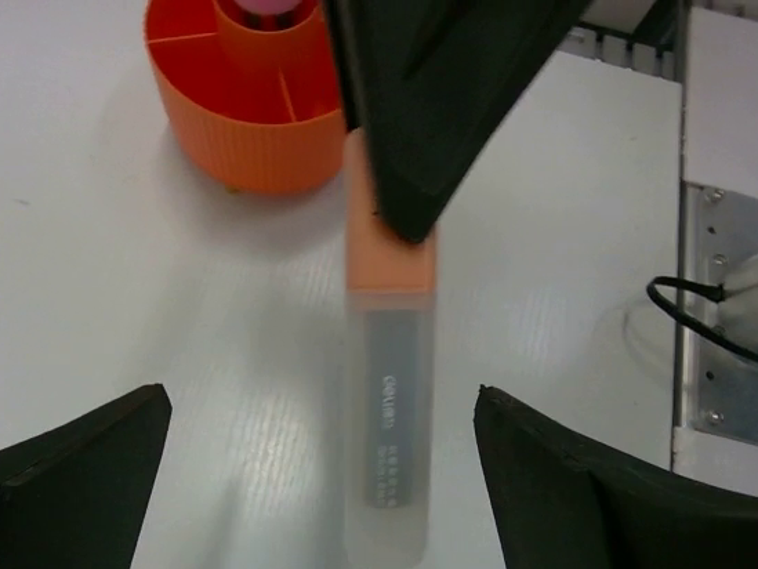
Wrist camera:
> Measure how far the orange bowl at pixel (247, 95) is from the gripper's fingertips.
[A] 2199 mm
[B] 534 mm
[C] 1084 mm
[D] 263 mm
D
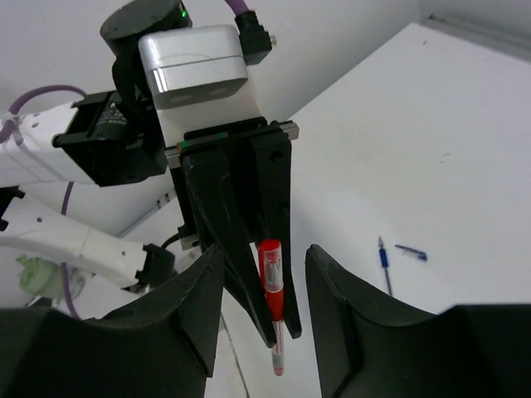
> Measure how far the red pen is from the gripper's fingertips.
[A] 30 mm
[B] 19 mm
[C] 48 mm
A
